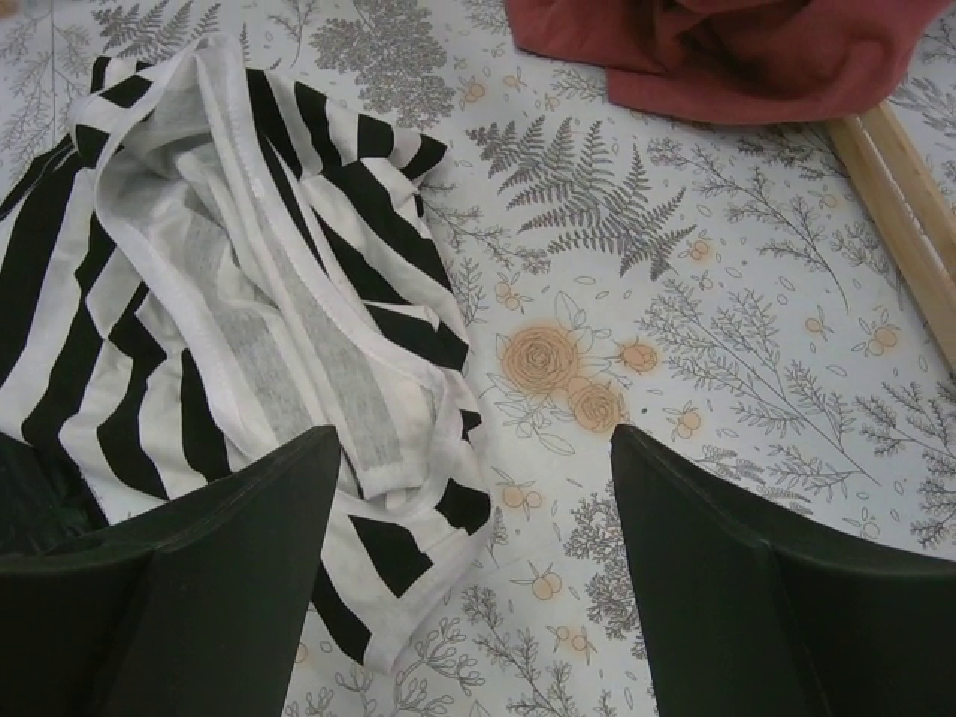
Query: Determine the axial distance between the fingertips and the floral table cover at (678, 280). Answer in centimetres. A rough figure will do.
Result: around 18 centimetres
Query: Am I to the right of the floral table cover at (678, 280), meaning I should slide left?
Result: no
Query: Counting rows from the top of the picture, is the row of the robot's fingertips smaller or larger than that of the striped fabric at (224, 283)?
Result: larger
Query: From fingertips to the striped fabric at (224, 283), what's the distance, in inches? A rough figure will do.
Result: around 8 inches
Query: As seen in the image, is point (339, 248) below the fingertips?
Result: no
